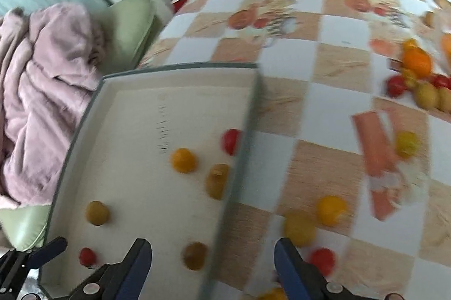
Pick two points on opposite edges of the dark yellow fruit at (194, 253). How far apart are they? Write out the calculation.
Actual span: about 2.3 cm
Edges: (189, 269), (199, 241)
Span in the image = sqrt((199 - 189)^2 + (269 - 241)^2) = 30 px
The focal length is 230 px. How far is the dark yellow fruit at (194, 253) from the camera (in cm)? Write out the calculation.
Depth = focal length * actual span / span in the image = 230 * 2.3 / 30 = 17.6 cm
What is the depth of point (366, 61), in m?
0.172
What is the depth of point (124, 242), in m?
0.212
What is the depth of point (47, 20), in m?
0.394
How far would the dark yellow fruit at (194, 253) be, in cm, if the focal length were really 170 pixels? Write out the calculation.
Depth = focal length * actual span / span in the image = 170 * 2.3 / 30 = 13.0 cm
